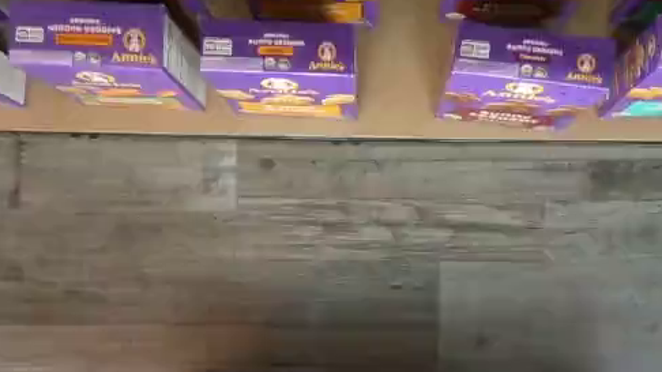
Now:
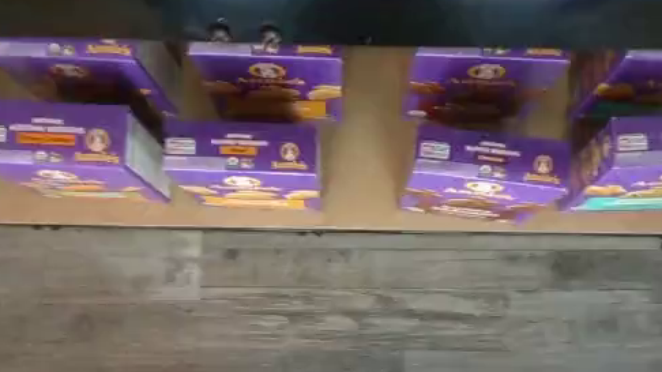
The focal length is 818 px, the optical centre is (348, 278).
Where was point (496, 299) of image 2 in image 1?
[533, 209]
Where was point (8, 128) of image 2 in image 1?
[46, 29]
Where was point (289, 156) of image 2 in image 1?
[326, 56]
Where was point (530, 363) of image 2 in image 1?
[566, 273]
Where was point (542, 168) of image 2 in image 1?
[585, 67]
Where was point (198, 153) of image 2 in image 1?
[234, 53]
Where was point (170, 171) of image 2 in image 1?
[208, 71]
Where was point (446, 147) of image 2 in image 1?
[486, 46]
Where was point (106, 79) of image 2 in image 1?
out of view
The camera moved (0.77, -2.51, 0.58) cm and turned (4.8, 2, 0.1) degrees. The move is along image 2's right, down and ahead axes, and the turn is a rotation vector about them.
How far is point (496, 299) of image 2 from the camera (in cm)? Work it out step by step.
Same point in image 1: (533, 209)
Lens distortion: small
Without the rotation = (533, 209) rotated by (-4.8, -2, -0.1) degrees = (503, 278)
Shift in y = 278 - 299 = -21 px
Pixels from centre = 278 - 278 = 0 px
Depth = (focal length * move down - pixels from centre * move ahead) / shift = (818 * (-2.51) - 0 * 0.58) / (-21) = (-2053.18 - 0) / (-21) = -2053.18 / (-21) = 97.8 cm
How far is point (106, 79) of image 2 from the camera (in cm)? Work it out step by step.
Same point in image 1: out of view, so can't triangulate
Estimated depth ~ 79.5 cm
